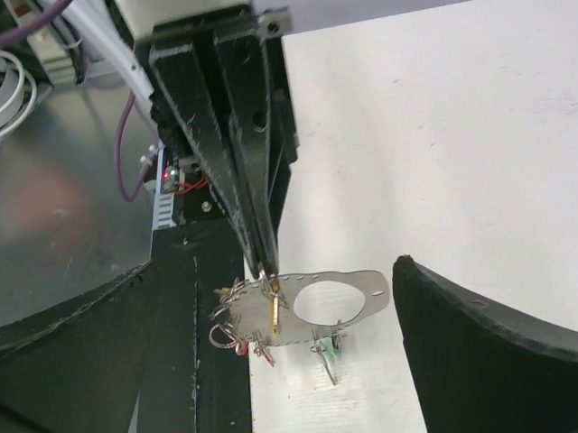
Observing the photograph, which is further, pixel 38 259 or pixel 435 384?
pixel 38 259

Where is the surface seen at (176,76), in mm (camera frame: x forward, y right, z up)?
(182, -53, 66)

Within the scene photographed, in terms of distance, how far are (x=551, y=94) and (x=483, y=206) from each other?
0.218 metres

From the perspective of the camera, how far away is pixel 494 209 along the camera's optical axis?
482 millimetres

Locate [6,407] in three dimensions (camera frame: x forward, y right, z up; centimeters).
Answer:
(6.2, -4.7, -3.2)

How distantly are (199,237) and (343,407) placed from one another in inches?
10.69

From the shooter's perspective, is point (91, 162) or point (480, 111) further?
point (91, 162)

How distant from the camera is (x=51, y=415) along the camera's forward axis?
7.5 cm

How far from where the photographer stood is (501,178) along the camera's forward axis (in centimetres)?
50.2

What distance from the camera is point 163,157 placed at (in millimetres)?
601

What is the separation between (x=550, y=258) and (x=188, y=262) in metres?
0.431

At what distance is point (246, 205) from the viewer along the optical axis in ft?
0.659

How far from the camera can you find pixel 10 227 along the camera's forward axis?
57.5 cm

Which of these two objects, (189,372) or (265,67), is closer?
(265,67)

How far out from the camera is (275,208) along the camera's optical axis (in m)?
0.235

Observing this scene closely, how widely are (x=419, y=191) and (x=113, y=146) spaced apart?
0.477 m

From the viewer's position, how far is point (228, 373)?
431 mm

